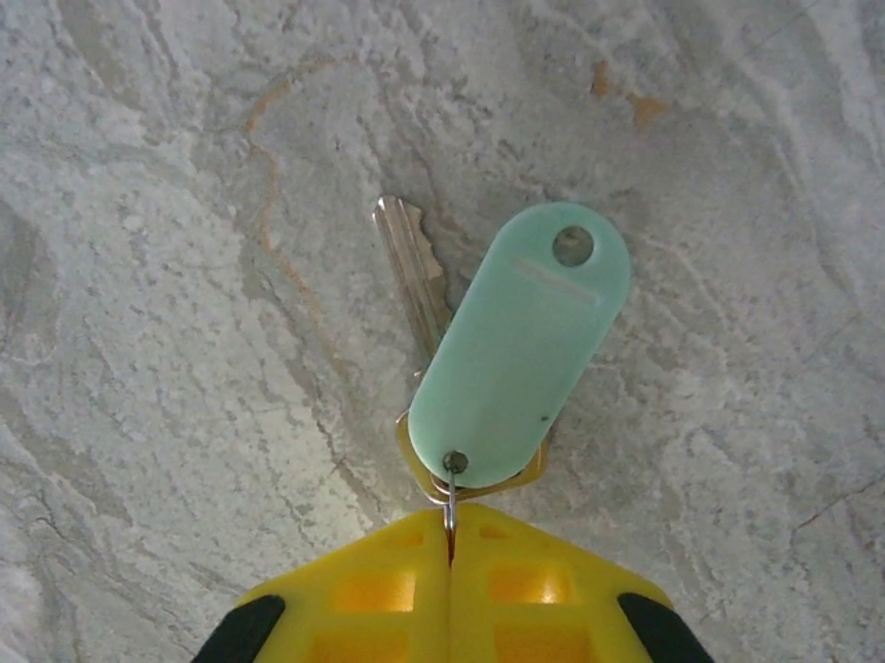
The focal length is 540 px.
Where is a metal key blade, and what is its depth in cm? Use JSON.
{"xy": [397, 220], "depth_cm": 8.3}
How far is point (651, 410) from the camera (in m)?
0.089
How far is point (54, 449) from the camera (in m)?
0.103
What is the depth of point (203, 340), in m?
0.093
